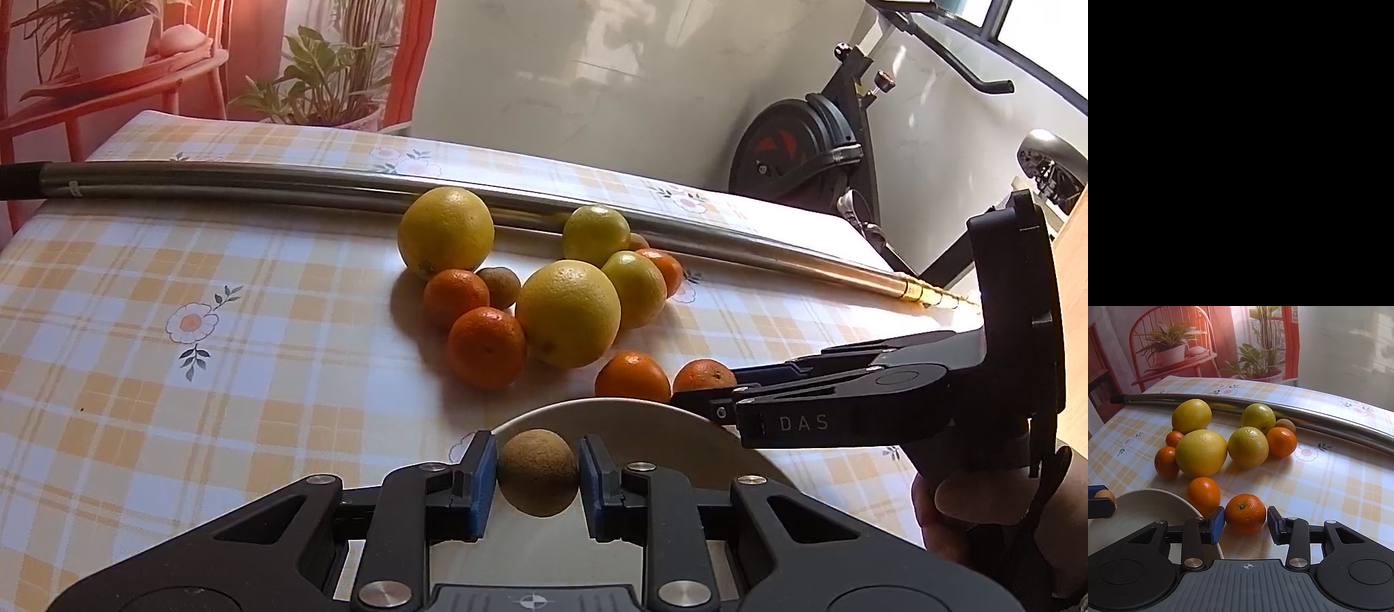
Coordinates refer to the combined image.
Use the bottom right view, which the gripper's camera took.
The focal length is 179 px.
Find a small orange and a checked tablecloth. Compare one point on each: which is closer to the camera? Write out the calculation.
Small orange: at (1246, 513), depth ≈ 13.6 cm
Checked tablecloth: at (1338, 493), depth ≈ 17.8 cm
Comparison: 13.6 < 17.8
Closer to the camera: small orange
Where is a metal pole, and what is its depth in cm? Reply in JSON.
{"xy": [1338, 422], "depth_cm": 21.3}
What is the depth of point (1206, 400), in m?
0.295
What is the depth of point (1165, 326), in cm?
56.4
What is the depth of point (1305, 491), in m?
0.185
